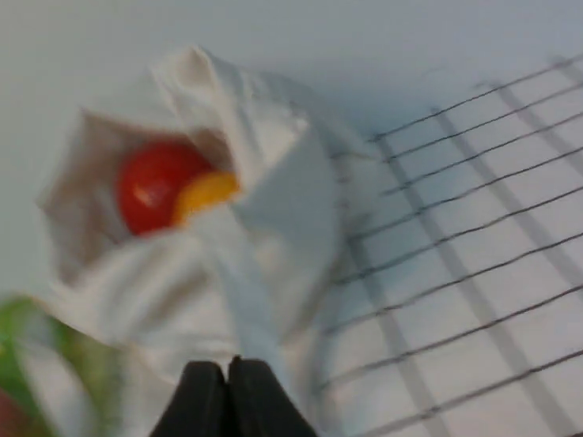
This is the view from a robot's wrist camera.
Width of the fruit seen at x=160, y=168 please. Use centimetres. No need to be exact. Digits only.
8
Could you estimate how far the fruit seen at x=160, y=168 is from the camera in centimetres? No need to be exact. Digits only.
53
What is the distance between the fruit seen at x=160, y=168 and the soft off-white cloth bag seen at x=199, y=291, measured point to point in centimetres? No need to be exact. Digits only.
15
